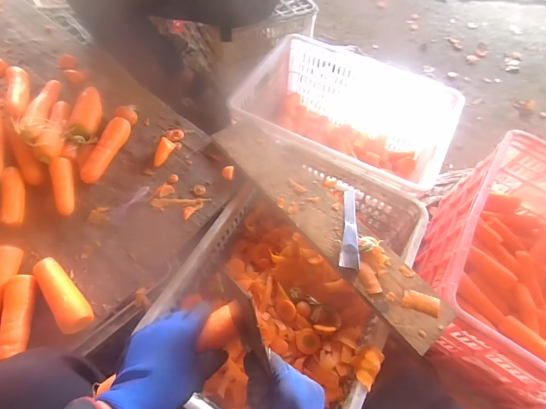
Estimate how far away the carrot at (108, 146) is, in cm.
63.7
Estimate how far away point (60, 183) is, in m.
0.578
